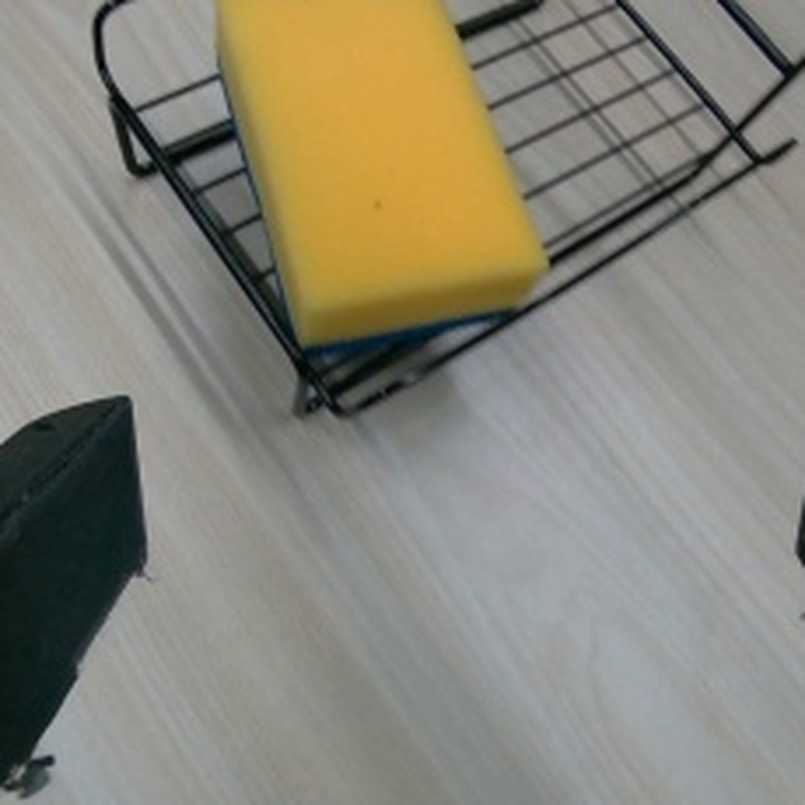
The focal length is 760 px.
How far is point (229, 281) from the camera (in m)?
0.26
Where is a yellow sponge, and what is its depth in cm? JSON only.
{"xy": [407, 253], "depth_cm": 19.5}
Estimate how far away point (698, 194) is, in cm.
31.4
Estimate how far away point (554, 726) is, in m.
0.23
